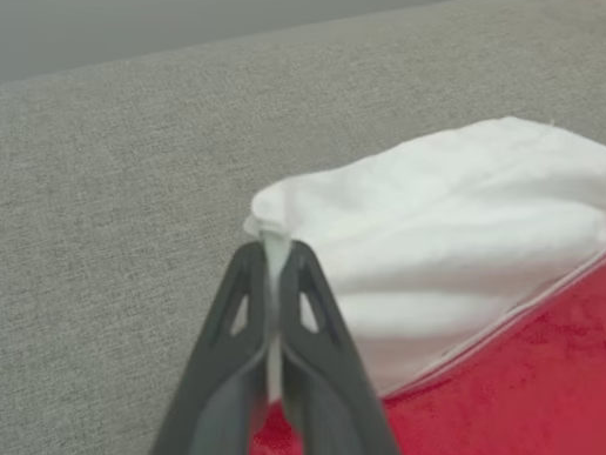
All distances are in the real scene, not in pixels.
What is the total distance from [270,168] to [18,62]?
1.155 feet

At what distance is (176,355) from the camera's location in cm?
20.9

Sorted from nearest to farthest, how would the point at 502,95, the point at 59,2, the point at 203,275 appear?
the point at 203,275, the point at 502,95, the point at 59,2

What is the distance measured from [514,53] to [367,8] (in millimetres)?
267

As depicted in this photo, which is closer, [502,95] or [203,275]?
[203,275]

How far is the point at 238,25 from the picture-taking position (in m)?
0.550

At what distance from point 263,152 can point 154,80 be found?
84mm

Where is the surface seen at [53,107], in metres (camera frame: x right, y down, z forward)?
(-0.130, -0.063, 0.287)

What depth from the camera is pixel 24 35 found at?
47.7cm

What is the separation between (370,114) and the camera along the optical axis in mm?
303

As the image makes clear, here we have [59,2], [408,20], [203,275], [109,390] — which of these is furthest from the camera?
[59,2]

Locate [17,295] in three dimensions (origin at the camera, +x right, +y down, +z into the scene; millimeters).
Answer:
(-111, 26, 213)

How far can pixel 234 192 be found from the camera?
258 mm

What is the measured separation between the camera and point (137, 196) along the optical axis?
24.9 cm

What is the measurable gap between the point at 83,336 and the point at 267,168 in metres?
0.113

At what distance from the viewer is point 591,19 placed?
40.1 cm

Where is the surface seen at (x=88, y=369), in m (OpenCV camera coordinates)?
(-0.077, 0.051, 0.201)

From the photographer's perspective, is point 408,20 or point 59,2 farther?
point 59,2

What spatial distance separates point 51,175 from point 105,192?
28mm

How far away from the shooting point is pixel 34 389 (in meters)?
0.194

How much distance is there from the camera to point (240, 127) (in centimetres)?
28.6

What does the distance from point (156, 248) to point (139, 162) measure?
0.051m

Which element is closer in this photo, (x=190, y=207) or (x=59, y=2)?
(x=190, y=207)
